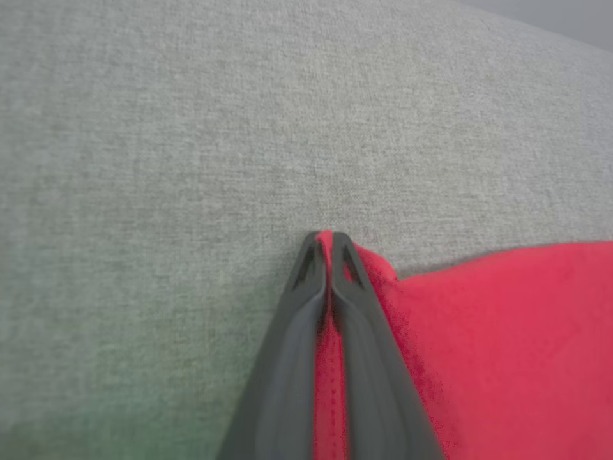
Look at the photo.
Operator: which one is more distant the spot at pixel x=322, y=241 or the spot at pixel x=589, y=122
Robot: The spot at pixel x=589, y=122
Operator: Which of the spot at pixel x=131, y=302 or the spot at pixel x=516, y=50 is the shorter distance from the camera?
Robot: The spot at pixel x=131, y=302
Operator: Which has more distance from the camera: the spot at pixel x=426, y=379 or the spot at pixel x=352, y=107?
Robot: The spot at pixel x=352, y=107
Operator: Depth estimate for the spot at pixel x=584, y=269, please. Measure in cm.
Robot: Approximately 12.5 cm
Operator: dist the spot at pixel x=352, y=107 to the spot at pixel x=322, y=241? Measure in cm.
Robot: Approximately 6.3 cm
